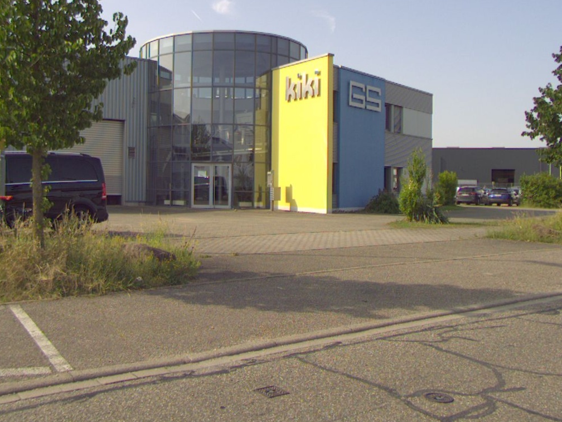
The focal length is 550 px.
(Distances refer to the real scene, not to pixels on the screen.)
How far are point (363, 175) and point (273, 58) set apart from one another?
751 cm

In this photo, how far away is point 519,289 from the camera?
828 cm

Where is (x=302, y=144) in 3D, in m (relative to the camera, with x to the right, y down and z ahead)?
(0.97, -3.09, 26.79)

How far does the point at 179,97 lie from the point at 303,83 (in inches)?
504

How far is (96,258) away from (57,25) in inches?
117

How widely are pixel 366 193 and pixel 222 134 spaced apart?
9195 millimetres

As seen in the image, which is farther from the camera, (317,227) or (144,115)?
(144,115)

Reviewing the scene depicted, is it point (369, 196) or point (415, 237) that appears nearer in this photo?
point (415, 237)

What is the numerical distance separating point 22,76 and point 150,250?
9.65ft

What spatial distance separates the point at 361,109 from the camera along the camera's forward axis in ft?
94.9

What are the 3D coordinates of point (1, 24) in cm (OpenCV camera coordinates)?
(-373, -240, 675)

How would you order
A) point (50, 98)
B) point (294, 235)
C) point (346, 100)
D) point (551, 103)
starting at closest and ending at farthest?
point (50, 98)
point (294, 235)
point (551, 103)
point (346, 100)

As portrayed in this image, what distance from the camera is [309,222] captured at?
55.5 feet

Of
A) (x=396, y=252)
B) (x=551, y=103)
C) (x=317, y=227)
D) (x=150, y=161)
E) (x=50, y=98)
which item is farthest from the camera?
(x=150, y=161)

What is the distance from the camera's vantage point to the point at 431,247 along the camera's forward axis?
39.4ft

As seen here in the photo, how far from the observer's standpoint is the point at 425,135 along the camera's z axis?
35.6 metres

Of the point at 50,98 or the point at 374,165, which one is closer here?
the point at 50,98

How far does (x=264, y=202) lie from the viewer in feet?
95.7

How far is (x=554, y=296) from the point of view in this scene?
8.11 metres

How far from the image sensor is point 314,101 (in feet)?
85.2

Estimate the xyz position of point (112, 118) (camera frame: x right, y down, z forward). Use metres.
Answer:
(-9.11, -4.77, 28.61)

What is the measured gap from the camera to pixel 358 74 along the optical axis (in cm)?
2864

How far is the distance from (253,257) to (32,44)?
198 inches
